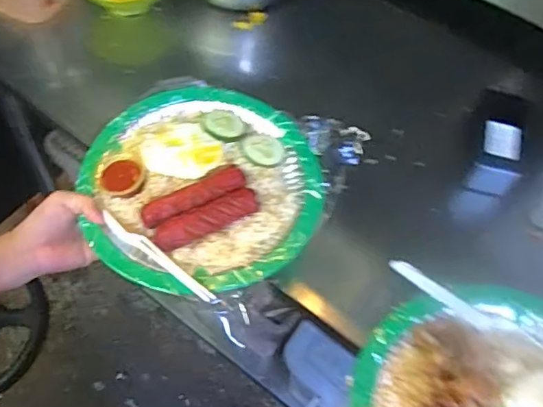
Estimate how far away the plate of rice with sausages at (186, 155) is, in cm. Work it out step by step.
Opposite edges: (74, 188), (325, 188)
True size ≈ 26.6 cm
Size in pixels = 325 - 74 = 251 px
Focal length ≈ 550 px
Depth = focal length * true size / size in pixels = 550 * 26.6 / 251 = 58.3 cm
